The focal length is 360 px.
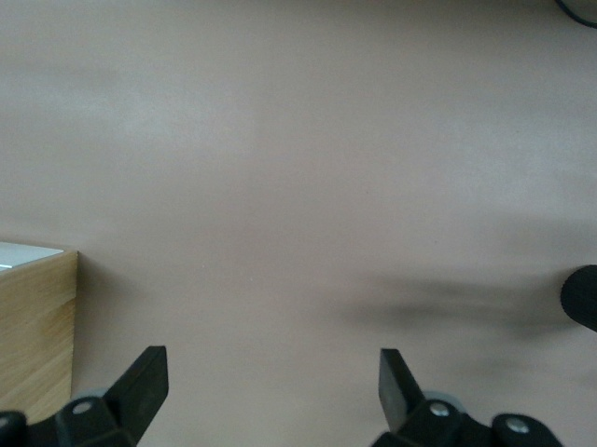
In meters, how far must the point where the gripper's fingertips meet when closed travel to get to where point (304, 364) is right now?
0.427

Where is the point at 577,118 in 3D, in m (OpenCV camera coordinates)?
(0.394, -0.151, 0.508)

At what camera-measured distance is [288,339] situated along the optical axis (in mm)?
555

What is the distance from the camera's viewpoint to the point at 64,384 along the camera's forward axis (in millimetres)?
545

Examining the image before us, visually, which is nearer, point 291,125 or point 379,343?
point 291,125

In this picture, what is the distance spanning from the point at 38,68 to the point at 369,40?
0.467 metres

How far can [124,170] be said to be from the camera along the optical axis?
1.716ft

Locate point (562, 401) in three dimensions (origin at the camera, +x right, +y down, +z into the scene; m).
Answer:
(0.411, 0.279, 0.564)

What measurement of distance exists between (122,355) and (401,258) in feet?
1.495

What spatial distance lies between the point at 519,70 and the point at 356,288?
0.385 meters

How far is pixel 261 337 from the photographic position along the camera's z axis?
55.5cm

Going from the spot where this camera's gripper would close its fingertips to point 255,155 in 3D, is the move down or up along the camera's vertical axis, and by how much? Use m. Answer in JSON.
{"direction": "up", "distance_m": 0.160}

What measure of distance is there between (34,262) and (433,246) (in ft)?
1.791

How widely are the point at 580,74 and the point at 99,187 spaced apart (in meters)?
0.705

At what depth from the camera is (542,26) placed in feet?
1.615

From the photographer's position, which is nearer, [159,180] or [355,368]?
[159,180]

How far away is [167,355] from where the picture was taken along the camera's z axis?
1.839 feet

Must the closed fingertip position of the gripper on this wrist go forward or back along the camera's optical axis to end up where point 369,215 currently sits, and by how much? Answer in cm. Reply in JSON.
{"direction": "forward", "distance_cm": 36.5}

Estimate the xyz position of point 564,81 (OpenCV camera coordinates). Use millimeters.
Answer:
(370, -202, 502)

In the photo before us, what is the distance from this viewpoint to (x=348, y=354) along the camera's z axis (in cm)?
55.6

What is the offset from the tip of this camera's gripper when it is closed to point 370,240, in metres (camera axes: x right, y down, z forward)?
(0.114, -0.036, 0.370)

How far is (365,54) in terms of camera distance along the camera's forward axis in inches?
19.64

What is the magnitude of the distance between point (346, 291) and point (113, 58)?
0.474m

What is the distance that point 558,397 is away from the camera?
56.3 cm
